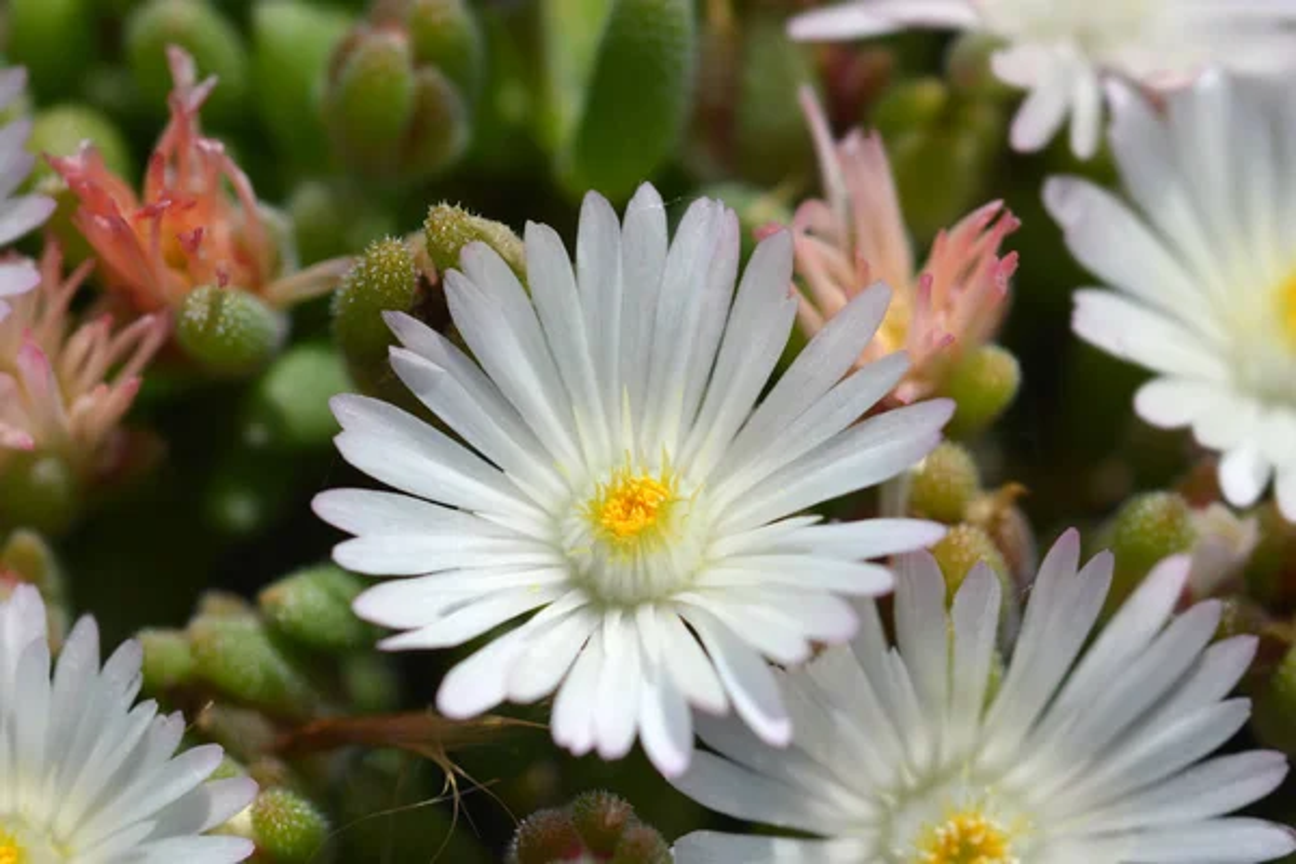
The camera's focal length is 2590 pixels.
Tell me if the white daisy-like flower near (627, 480) would slide into a 0.047 meters opening without touching the sides. Return a boolean.
True

From the camera, how far is the flower center disc near (631, 506)?
About 0.131 meters

In this picture, how far from the camera is the white daisy-like flower near (627, 480)?
About 0.133 meters

